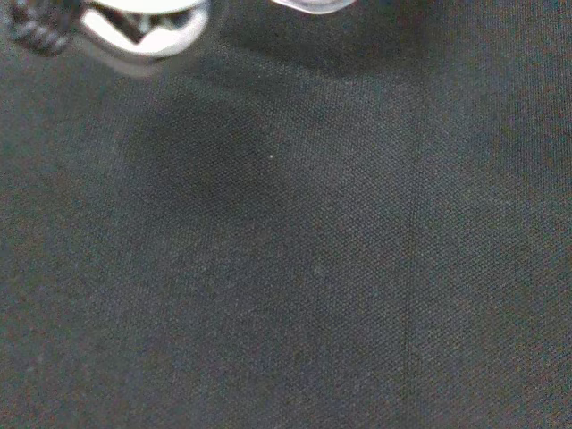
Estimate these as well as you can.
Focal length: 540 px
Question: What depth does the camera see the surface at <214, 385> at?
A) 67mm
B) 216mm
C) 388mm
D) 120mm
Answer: D

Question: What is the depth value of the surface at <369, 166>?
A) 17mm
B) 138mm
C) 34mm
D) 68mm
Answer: B

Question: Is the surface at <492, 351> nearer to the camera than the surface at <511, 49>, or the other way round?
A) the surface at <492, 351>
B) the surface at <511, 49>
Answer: A

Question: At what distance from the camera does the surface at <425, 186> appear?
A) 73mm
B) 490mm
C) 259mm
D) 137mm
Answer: D

